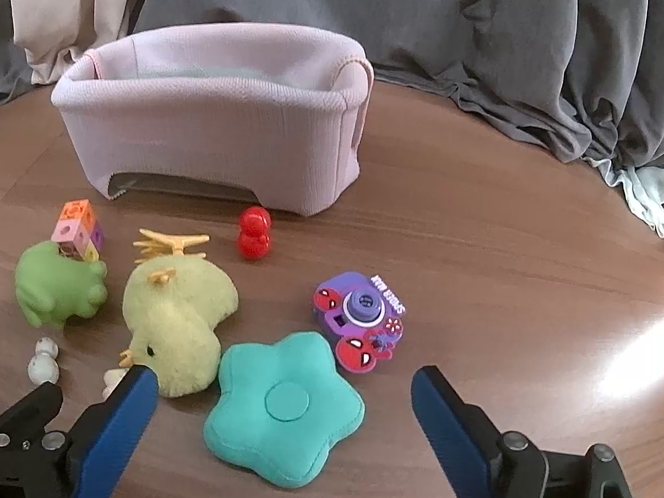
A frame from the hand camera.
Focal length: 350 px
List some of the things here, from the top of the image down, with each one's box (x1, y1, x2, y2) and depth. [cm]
1. pink fabric basket: [52, 23, 373, 215]; 18.8 cm
2. colorful toy block: [59, 199, 96, 235]; 21.4 cm
3. red plastic toy: [237, 206, 271, 260]; 22.6 cm
4. colorful toy block: [51, 218, 90, 258]; 19.5 cm
5. green plush toy: [120, 230, 238, 397]; 16.5 cm
6. green plush toy: [15, 241, 107, 329]; 16.8 cm
7. purple toy camera: [313, 271, 405, 373]; 19.1 cm
8. teal star plush: [204, 332, 364, 488]; 15.4 cm
9. white small figurine: [35, 337, 59, 359]; 17.4 cm
10. white small figurine: [102, 368, 129, 400]; 16.3 cm

